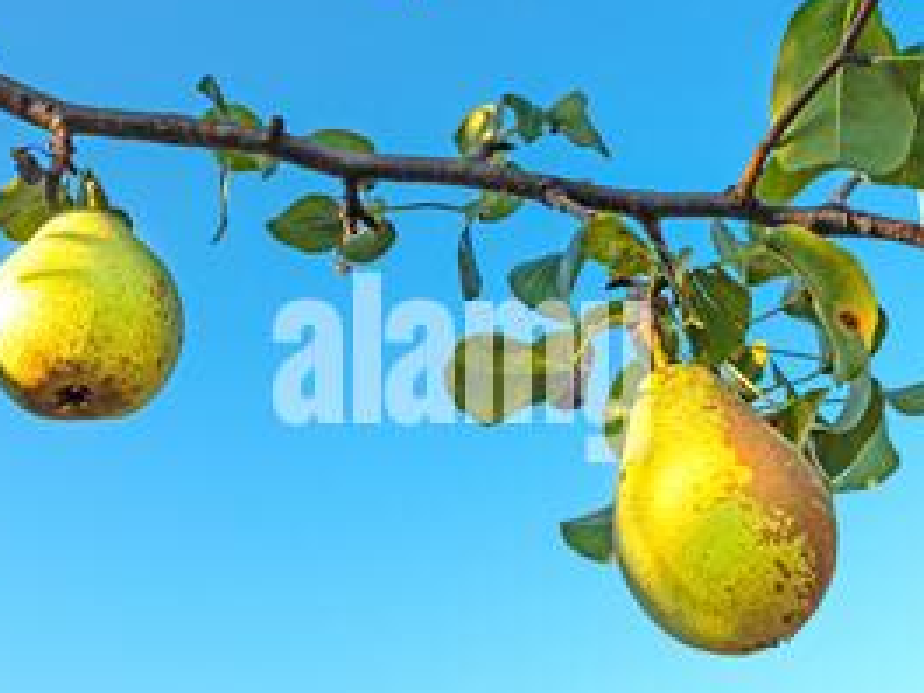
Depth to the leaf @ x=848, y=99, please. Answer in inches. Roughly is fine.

The leaf @ x=848, y=99 sits about 31 in away.

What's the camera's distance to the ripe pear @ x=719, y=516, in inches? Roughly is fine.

Approximately 29 in.

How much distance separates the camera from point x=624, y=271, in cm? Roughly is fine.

Close to 83 cm.

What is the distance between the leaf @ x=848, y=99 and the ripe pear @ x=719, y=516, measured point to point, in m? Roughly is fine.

~0.15 m

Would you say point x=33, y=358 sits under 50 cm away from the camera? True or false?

false

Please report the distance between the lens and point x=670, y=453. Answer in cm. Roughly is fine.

About 77 cm from the camera.

